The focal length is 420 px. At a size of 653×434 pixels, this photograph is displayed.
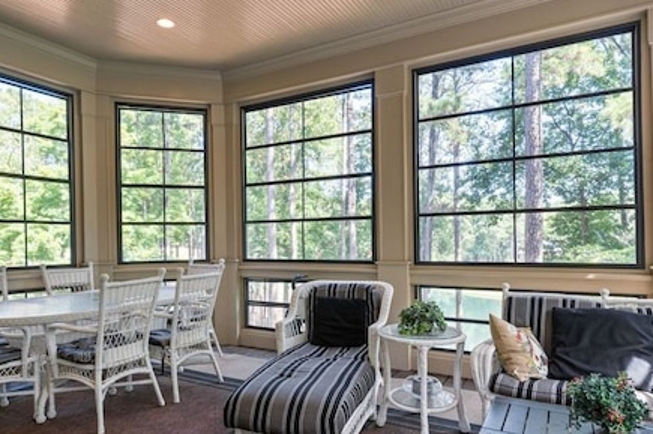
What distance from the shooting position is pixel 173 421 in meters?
2.97

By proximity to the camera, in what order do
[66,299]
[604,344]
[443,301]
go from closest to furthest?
[604,344]
[66,299]
[443,301]

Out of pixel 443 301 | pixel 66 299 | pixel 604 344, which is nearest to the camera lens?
pixel 604 344

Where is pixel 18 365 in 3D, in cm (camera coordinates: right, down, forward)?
(-216, 105, 292)

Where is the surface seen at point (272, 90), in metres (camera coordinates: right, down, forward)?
(-0.62, -1.44, 4.89)

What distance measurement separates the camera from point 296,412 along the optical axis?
2.24m

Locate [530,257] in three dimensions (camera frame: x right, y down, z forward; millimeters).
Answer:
(1766, 354, 3668)

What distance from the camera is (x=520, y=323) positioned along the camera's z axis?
9.30ft

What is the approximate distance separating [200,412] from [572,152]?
3624 millimetres

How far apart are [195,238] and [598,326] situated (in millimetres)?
4197

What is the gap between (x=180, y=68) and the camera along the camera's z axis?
5.06m

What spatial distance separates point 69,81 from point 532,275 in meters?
5.00

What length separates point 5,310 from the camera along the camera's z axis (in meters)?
2.92

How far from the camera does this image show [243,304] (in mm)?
5174

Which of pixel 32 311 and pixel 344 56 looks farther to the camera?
pixel 344 56

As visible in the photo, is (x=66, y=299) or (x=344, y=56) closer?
(x=66, y=299)

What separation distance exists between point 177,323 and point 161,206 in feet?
6.38

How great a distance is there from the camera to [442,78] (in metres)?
4.13

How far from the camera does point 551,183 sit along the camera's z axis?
11.9ft

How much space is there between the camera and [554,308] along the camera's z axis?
2792mm

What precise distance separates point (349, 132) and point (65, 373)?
333 centimetres

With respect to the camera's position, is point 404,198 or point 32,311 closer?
point 32,311

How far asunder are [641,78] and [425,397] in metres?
2.91
